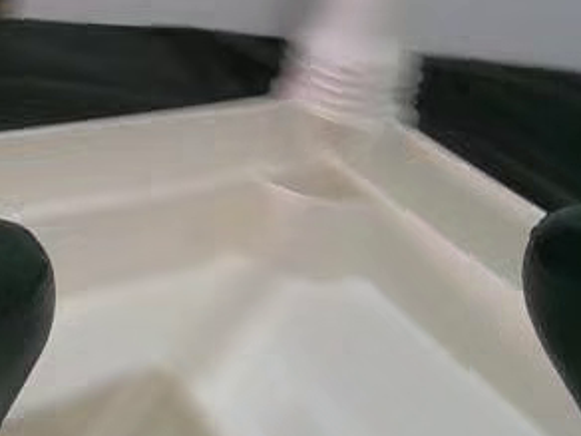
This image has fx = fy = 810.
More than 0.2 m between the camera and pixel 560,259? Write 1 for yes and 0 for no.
0
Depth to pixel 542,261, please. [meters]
0.100
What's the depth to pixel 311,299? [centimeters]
30.1
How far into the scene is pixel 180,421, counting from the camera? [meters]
0.230
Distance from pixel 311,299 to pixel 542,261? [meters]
0.204
